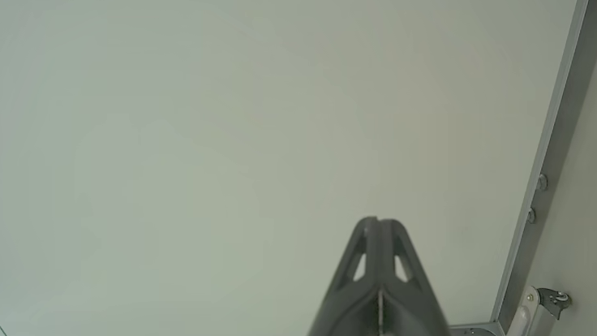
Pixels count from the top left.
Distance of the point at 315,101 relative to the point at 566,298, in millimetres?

621 millimetres

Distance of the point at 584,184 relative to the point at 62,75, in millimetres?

917 millimetres

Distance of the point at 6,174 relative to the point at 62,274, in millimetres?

241 millimetres

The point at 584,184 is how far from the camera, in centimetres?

66.9 centimetres

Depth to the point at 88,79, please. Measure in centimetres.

69.7 centimetres

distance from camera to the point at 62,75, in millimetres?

695 millimetres

